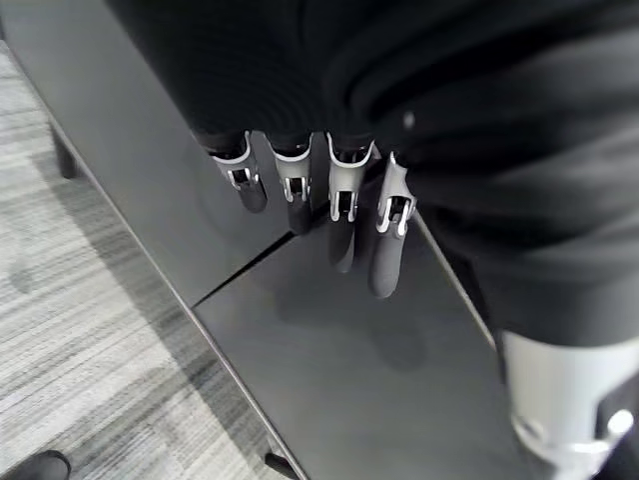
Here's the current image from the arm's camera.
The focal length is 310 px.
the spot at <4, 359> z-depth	18 in
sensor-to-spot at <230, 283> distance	12 in
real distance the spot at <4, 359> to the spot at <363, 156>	24 in
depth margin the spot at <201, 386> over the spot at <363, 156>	19 in
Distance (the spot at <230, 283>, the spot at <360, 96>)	11 in
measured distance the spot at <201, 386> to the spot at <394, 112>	26 in
